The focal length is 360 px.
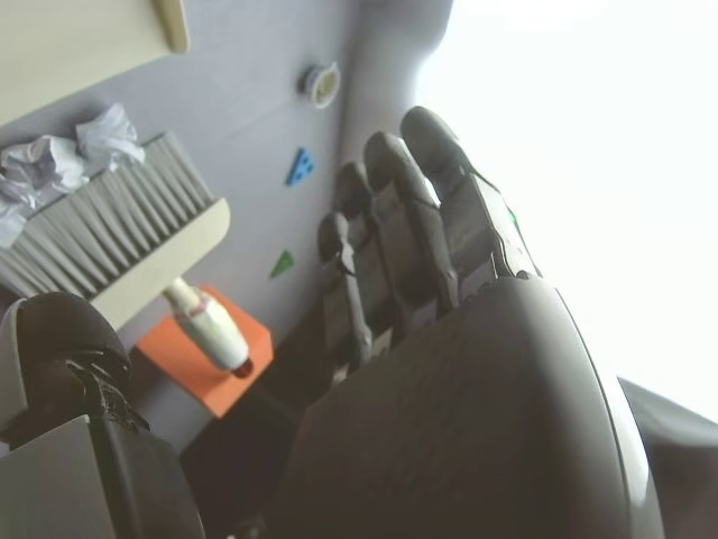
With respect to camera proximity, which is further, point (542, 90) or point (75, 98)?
point (542, 90)

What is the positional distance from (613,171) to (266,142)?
1.270 ft

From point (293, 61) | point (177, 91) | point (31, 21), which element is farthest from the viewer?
point (293, 61)

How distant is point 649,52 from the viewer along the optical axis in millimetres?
332

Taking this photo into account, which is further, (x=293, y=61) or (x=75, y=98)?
(x=293, y=61)

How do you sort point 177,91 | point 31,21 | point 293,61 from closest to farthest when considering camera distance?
point 31,21
point 177,91
point 293,61

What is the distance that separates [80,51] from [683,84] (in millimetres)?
482

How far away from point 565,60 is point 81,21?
39.7 cm

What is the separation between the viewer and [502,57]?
1.250 feet

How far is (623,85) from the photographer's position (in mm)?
361

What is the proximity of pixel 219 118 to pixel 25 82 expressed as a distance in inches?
5.19

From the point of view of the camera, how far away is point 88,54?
200mm

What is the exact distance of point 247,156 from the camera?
1.134 ft

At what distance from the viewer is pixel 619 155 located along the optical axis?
1.335 feet

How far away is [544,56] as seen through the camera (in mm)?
368

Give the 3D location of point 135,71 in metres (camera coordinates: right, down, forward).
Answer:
(-0.154, -0.131, 0.226)

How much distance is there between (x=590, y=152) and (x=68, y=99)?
1.547 feet

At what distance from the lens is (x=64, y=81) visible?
19.7 cm

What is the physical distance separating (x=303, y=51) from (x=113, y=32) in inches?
6.85

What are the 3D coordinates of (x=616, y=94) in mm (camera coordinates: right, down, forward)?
(242, -189, 368)

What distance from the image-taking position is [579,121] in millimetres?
397

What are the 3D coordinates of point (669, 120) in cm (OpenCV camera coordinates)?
(29.6, -16.2, 36.6)
